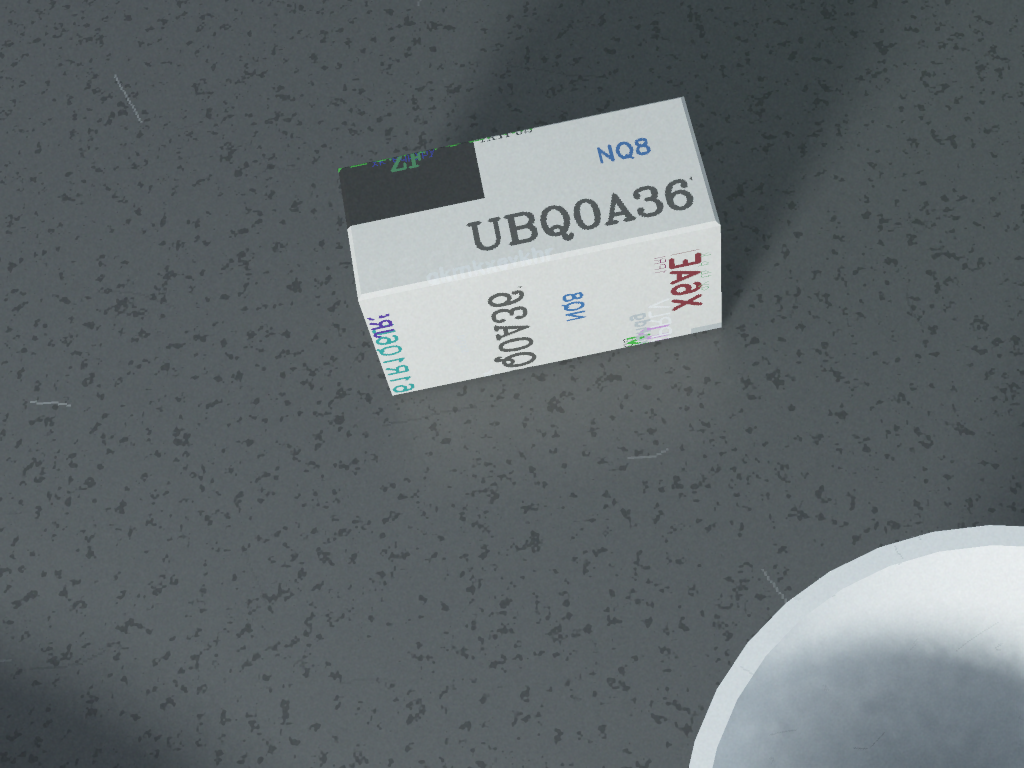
To pick up the box, how wide is it across in inches?
2
Can you tell how far the box is from the camera in inches?
13
how long is the box
Report lengths in inches.
3
